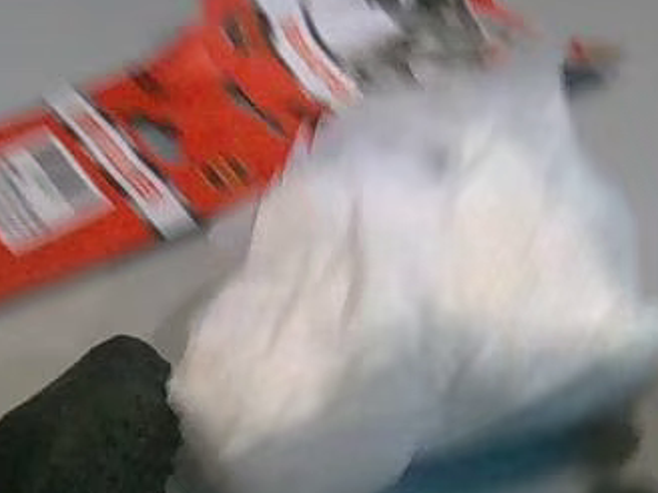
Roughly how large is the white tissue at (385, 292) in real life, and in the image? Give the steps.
Actual size ~ 6.2 cm
Opposite edges: (172, 378), (621, 199)
Size in the image = sqrt((621 - 172)**2 + (378 - 199)**2) = 483 px
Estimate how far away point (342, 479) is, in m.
0.093
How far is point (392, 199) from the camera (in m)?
0.097
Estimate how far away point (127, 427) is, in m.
0.080
